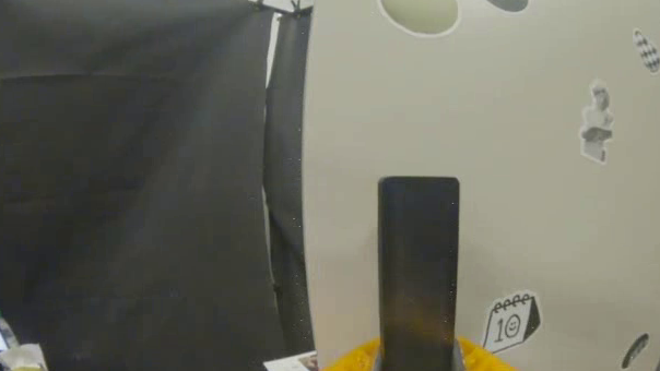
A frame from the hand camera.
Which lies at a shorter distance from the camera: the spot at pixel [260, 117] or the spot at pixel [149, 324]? spot at pixel [149, 324]
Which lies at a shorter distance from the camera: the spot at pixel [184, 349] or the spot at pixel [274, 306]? spot at pixel [184, 349]
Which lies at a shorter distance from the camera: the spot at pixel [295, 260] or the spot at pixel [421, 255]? spot at pixel [421, 255]
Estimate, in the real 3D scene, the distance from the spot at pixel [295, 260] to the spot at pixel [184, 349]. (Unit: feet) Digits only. 1.9
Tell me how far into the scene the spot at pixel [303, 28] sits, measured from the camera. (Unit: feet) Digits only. 4.2
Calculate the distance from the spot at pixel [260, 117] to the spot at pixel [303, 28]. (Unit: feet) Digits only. 1.4
